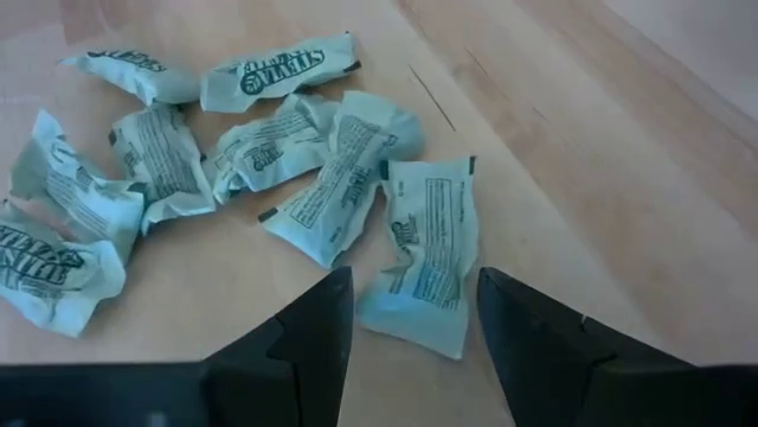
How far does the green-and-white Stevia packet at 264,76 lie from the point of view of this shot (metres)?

Looks like 0.141 metres.

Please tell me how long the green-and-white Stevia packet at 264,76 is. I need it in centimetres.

Looks like 6.0 centimetres.

